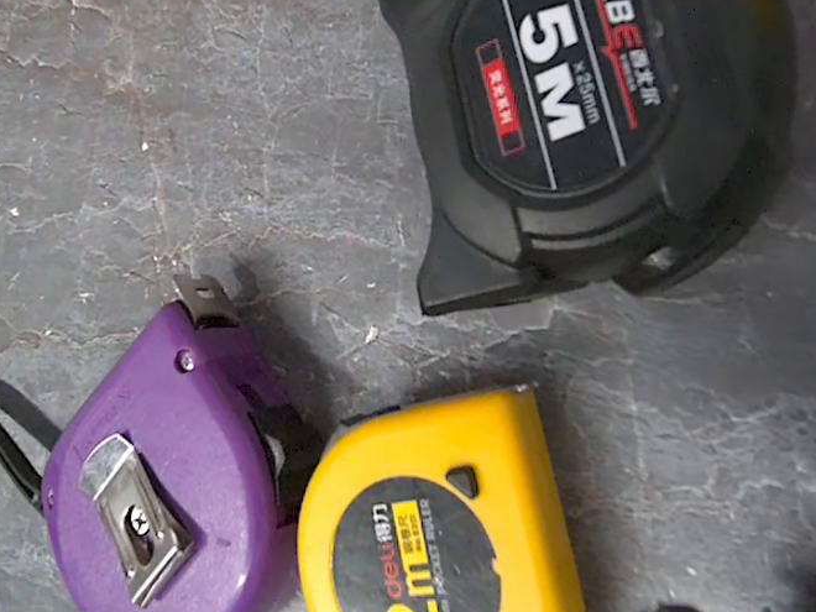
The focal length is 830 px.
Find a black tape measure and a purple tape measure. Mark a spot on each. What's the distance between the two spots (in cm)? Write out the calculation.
Black tape measure: at (586, 16), depth ≈ 14.0 cm
Purple tape measure: at (182, 460), depth ≈ 19.3 cm
Difference across the image ≈ 11.5 cm
Depth difference = 19.3 − 14.0 = 5.3 cm
Straight-line distance = √(difference across the image² + depth difference²) = √(11.5² + 5.3²) = 12.7 cm
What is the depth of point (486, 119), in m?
0.149
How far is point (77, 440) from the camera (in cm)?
21.0
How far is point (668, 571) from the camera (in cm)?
16.6
